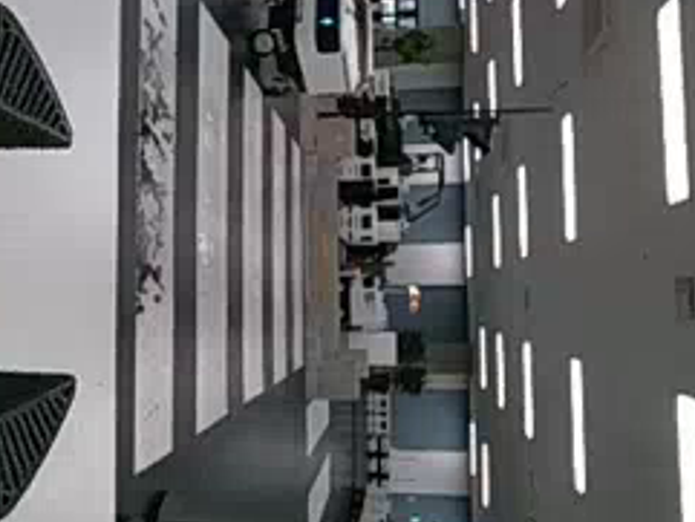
Guess how far the spot at (38, 298) is from the lens.
Answer: In camera coordinates, the spot at (38, 298) has a depth of 1.5 ft.
What distance separates the spot at (488, 376) from the spot at (485, 312)?
Answer: Measured in 3D, the distance from the spot at (488, 376) to the spot at (485, 312) is 3.8 ft.
Is the spot at (488, 376) less than 92 ft out from the lens?
Answer: yes
Please compute the straight-line distance between the spot at (38, 298) and the spot at (310, 488).
Answer: The spot at (38, 298) and the spot at (310, 488) sit about 22.4 ft from each other.
So is the spot at (310, 488) further from the camera than 50 ft, would you say?
Answer: no
Say which is nearer to the lens: the spot at (327, 62) or the spot at (618, 436).
Answer: Comparing how far the spot at (327, 62) and the spot at (618, 436) are from the camera, the nearer is the spot at (327, 62).
